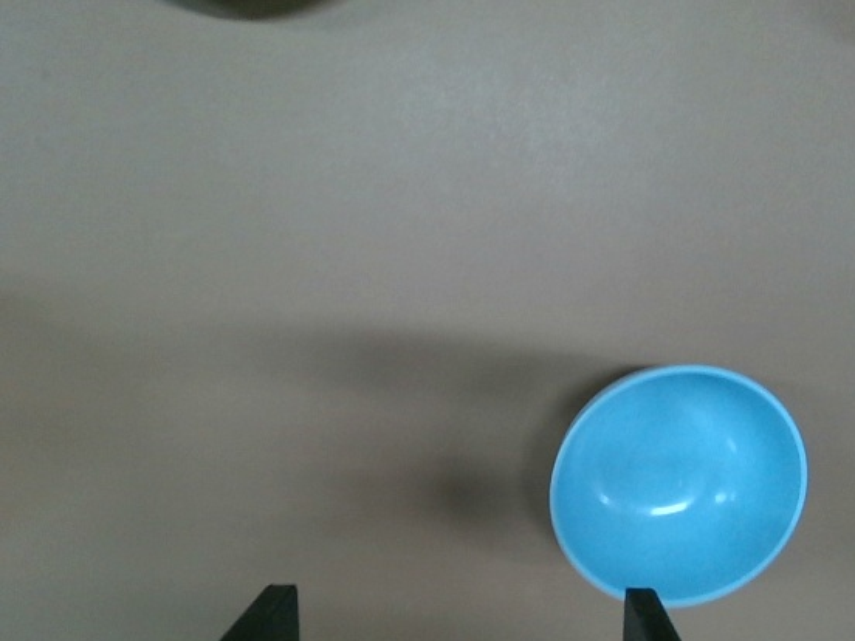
Question: How wide is the blue bowl, so I know how far to open the claw in centimeters?
Answer: 13.3 centimetres

Question: Say the depth of the blue bowl. (Unit: centimeters)
Answer: 35.9 centimetres

